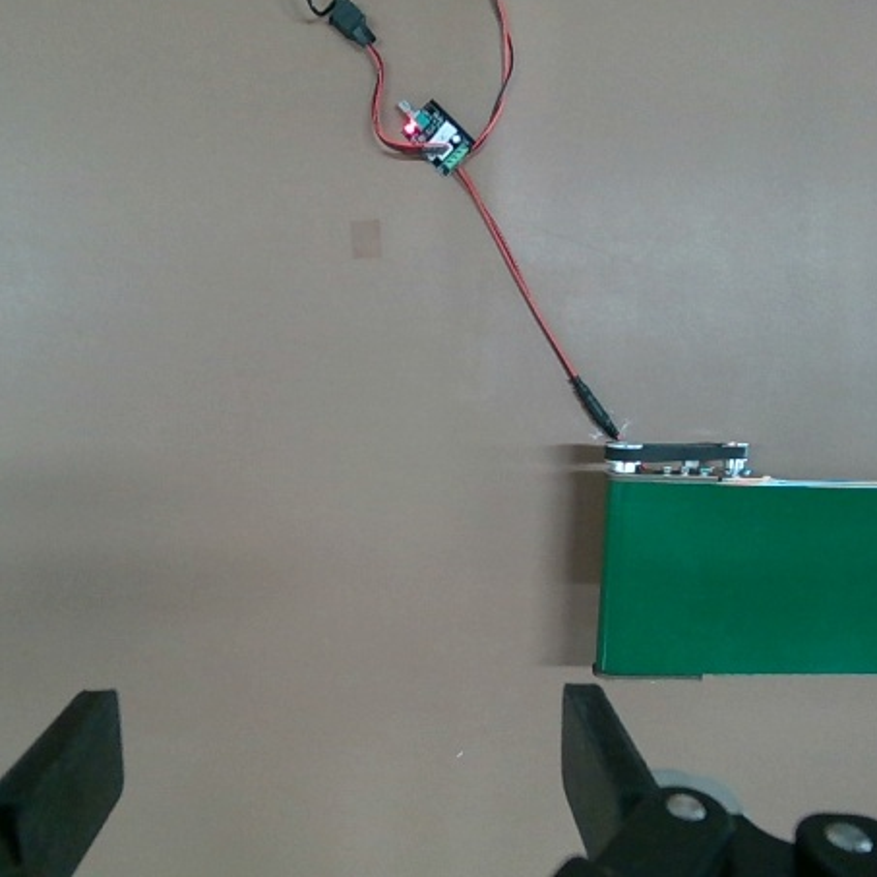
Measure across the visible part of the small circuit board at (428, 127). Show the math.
True size ≈ 6.7 cm
Edges: (402, 101), (462, 161)
Size in pixels = √((462 − 402)² + (161 − 101)²) = 85 px
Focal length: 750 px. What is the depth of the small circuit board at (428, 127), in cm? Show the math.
Depth = focal length × true size / size in pixels = 750 × 6.7 / 85 = 59.1 cm
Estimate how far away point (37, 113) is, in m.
0.57
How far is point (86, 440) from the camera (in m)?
0.60
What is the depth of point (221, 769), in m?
0.63
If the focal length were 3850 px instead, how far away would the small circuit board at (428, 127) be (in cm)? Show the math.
Depth = focal length × true size / size in pixels = 3850 × 6.7 / 85 = 303.5 cm
